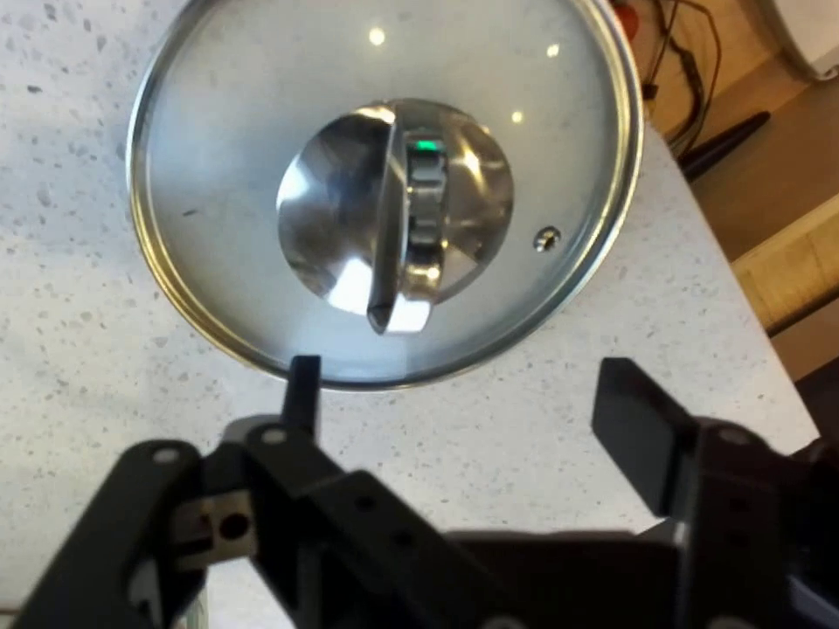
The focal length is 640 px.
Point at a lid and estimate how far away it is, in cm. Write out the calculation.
Pixel: (231, 218)
Opposite edges: (131, 195), (632, 195)
Size in pixels = 632 - 131 = 501 px
Real size: about 17.3 cm
Distance = focal length * real size / size in pixels = 640 * 17.3 / 501 = 22.1 cm
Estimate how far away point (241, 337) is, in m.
0.25
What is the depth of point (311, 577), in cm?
10.1
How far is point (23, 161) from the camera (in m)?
0.21
